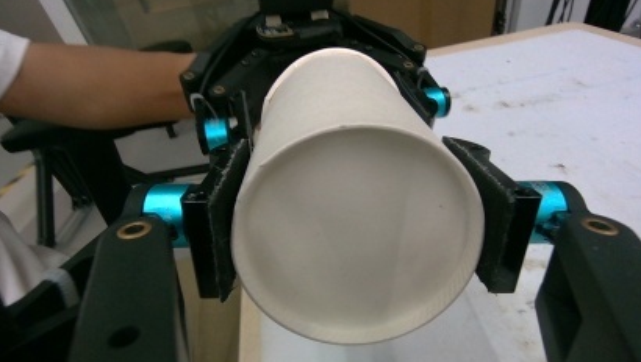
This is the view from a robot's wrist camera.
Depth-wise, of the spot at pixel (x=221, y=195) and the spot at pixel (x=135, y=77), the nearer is the spot at pixel (x=221, y=195).
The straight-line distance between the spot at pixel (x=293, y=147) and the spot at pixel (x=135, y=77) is 33 centimetres.
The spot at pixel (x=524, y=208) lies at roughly 7 centimetres from the camera.
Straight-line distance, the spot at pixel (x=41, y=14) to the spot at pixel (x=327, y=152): 209 centimetres.
